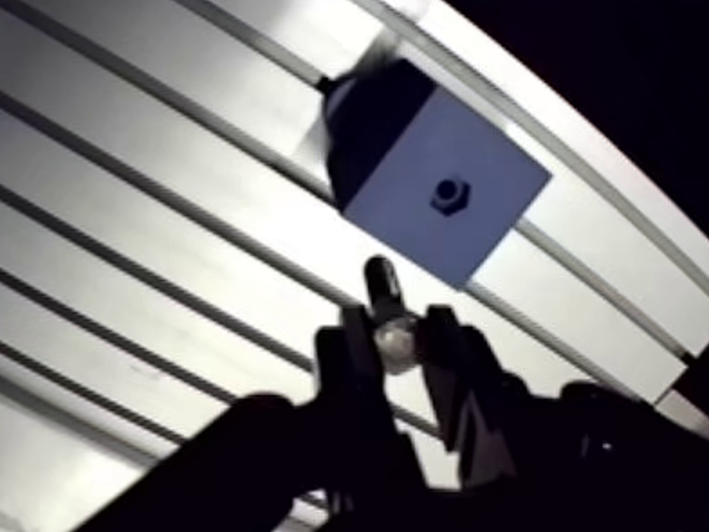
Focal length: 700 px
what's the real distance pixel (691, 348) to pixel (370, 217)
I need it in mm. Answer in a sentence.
The distance separating pixel (691, 348) and pixel (370, 217) is roughly 308 mm.
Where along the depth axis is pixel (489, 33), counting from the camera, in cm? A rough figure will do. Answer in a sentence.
Pixel (489, 33) has a depth from the camera of 37 cm.
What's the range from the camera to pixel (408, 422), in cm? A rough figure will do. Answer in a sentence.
Pixel (408, 422) is at a depth of 47 cm.
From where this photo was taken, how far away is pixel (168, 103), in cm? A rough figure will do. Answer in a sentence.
The estimated depth of pixel (168, 103) from the camera is 36 cm.
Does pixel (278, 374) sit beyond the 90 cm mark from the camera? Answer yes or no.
No.
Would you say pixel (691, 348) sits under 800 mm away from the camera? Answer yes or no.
Yes.
